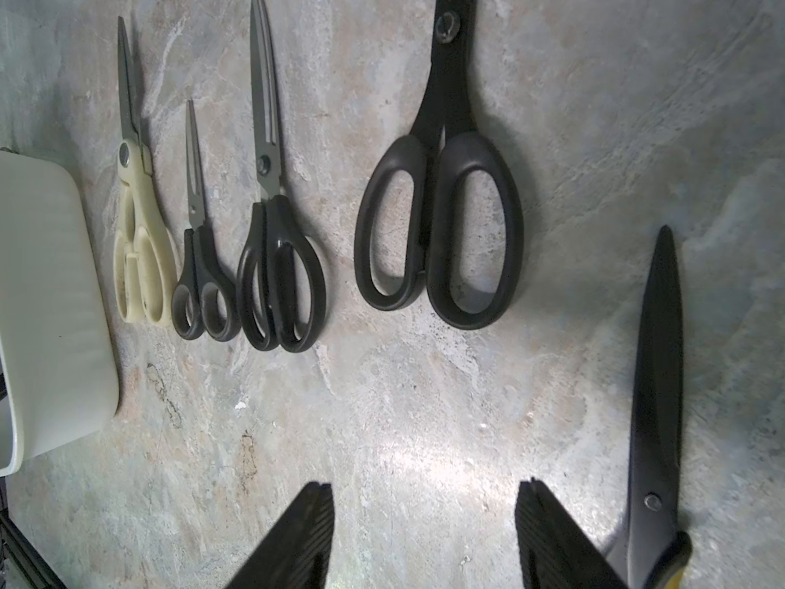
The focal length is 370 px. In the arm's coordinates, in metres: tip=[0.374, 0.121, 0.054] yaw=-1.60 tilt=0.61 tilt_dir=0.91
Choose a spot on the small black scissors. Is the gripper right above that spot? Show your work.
Small black scissors: pixel (203, 286)
Where the gripper would land: (488, 417)
Gap right in the image ~ -0.177 m
Gap up in the image ~ 0.039 m
Image right, in the arm's axes = (cos(yaw), sin(yaw)) = (cos(-1.60), sin(-1.60)) = (-0.029, -1.000)
Image up, in the arm's axes = (-sin(yaw), cos(yaw)) = (1.000, -0.029)
Move = gap right * image right + gap up * image up = -0.177 * (-0.029, -1.000) + 0.039 * (1.000, -0.029) = (0.044, 0.176) m
New position = tip + move = (0.374, 0.121) + (0.044, 0.176) = (0.418, 0.297) m
Length of the move = sqrt(0.044**2 + 0.176**2) = 0.181 m
Lined up (within 0.02 m)? 0.181 >= 0.02, so no
